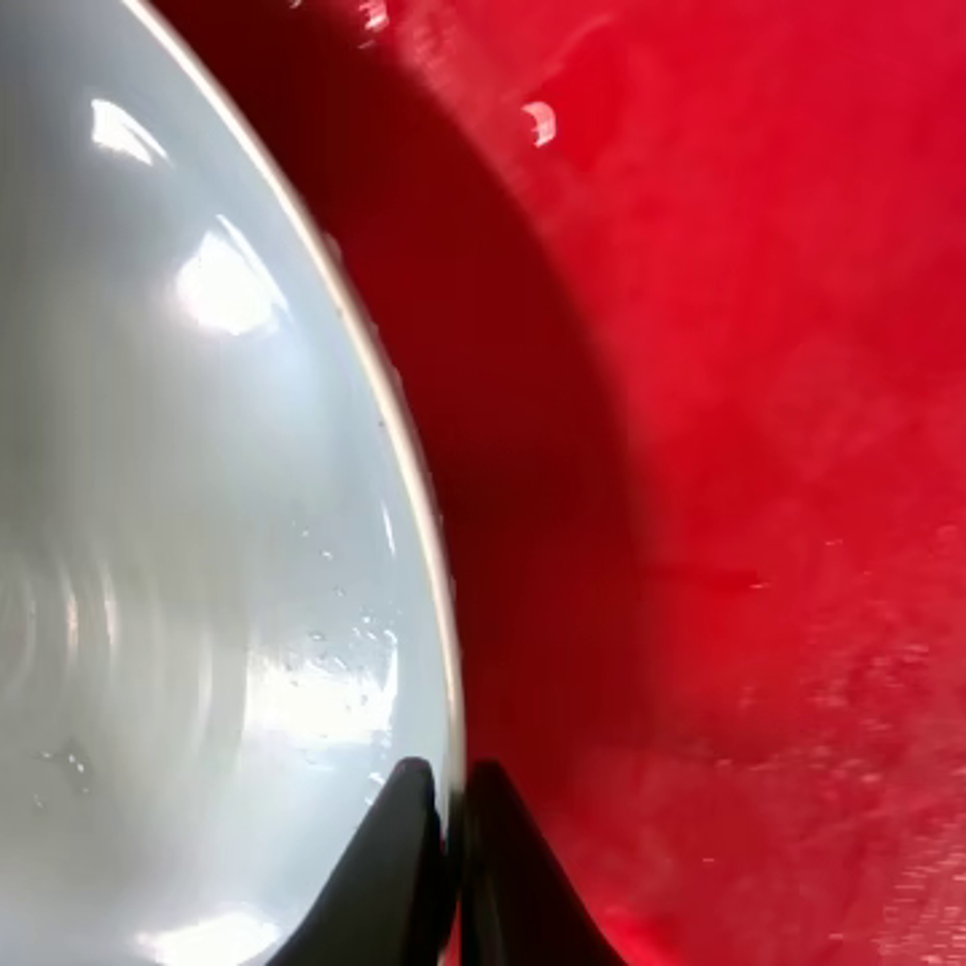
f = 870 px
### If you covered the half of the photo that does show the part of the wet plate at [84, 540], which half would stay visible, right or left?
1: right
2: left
1

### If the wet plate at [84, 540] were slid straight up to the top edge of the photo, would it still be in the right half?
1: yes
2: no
2

